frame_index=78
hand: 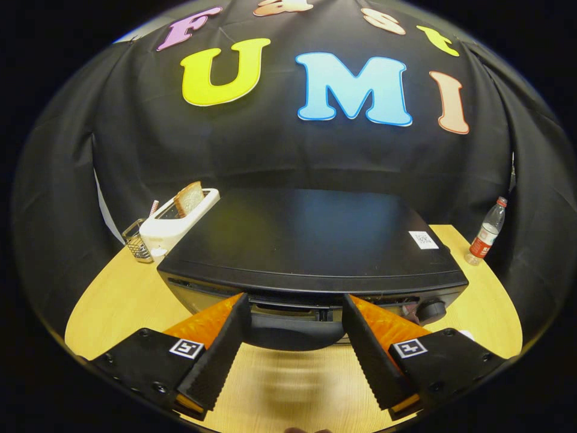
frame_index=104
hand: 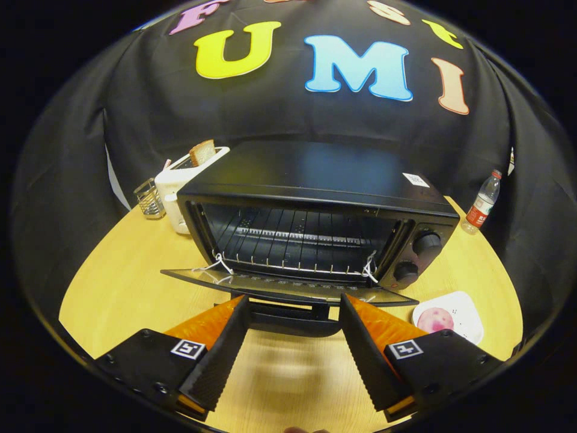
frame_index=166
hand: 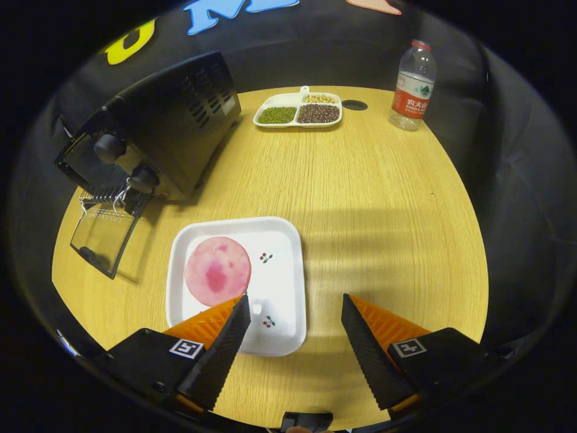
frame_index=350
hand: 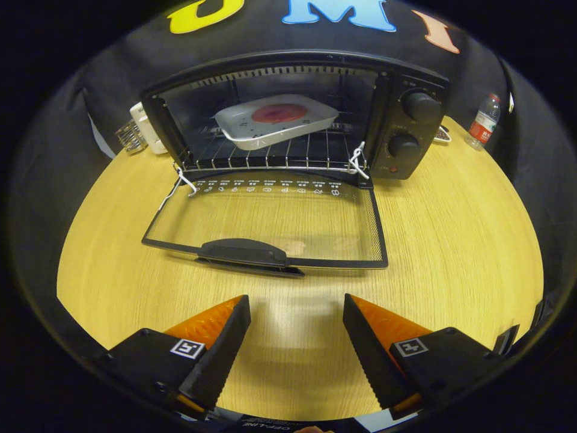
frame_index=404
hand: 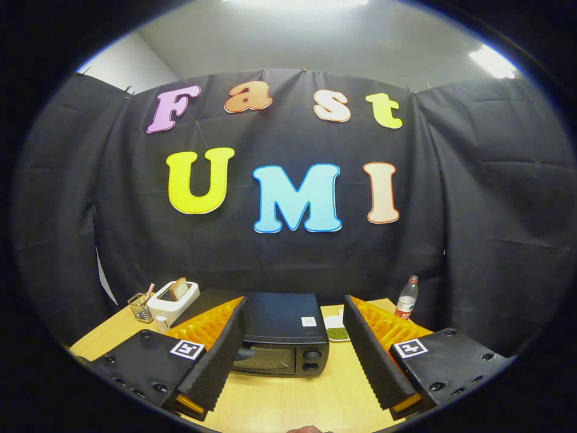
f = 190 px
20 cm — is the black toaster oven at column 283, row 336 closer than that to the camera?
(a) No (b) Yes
a
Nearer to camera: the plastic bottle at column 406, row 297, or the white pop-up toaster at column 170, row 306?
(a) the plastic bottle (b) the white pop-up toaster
b
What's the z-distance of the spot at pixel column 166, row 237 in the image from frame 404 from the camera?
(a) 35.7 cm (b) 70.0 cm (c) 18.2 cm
b
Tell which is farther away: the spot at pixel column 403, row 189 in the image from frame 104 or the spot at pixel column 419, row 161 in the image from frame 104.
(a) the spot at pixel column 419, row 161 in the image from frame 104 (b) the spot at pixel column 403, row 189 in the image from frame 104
a
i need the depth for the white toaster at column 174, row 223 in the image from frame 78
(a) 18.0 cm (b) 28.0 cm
b
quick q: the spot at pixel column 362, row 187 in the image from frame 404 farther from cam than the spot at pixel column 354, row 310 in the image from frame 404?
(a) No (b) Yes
b
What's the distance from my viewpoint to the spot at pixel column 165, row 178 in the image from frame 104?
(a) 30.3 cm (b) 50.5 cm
a
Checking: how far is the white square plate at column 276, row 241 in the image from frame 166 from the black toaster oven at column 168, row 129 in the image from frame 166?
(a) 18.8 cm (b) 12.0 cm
a
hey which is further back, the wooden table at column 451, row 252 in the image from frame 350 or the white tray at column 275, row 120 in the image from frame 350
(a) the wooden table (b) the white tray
b
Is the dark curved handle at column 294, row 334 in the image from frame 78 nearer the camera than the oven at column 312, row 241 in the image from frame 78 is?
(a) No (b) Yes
b
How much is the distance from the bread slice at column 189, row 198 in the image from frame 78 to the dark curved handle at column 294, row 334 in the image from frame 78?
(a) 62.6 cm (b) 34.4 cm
b
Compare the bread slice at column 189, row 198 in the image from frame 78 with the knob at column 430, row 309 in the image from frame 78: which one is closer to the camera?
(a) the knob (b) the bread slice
a
